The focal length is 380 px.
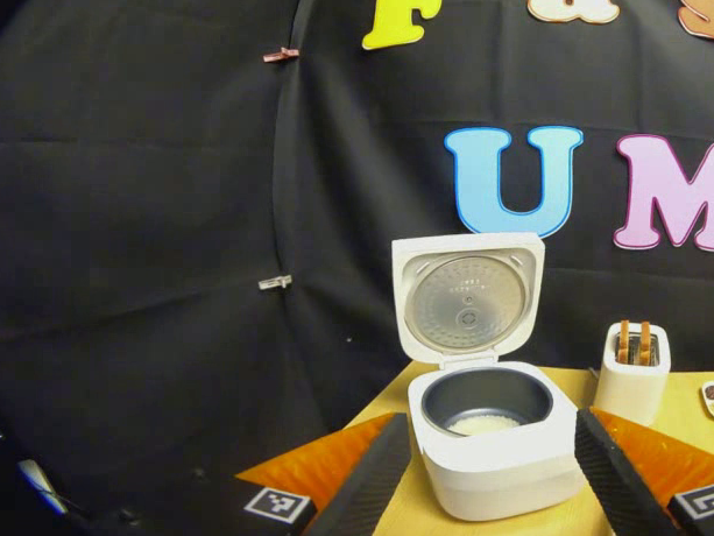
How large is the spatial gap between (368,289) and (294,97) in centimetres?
66.7

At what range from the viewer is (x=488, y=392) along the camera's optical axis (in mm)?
580

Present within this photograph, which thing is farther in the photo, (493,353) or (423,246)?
(493,353)

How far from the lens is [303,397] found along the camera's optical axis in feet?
3.753

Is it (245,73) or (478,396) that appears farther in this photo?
(245,73)

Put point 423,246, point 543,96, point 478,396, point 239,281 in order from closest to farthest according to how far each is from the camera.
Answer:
point 423,246 → point 478,396 → point 543,96 → point 239,281

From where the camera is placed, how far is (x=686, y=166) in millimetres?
546

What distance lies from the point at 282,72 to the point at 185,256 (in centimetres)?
64.4

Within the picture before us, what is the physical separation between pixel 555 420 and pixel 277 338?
2.728ft

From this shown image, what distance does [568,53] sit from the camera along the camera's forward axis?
624 mm

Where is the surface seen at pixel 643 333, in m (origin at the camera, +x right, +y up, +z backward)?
(0.472, -0.140, -0.486)

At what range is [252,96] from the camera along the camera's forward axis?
2.995 feet

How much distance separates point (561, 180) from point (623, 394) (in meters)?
0.544

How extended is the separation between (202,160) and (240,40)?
1.291 ft

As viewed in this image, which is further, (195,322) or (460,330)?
(195,322)

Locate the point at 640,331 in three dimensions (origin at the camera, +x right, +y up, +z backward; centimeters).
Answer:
(49.8, -14.4, -52.3)

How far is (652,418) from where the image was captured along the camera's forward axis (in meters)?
0.461

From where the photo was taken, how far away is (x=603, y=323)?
741 millimetres

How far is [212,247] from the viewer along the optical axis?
2.947 feet

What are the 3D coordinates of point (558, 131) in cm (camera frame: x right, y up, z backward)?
(43.3, 35.6, -69.4)

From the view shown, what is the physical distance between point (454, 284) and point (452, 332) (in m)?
0.103

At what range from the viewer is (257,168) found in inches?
38.58

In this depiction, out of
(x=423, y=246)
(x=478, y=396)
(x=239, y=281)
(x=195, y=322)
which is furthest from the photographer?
(x=239, y=281)
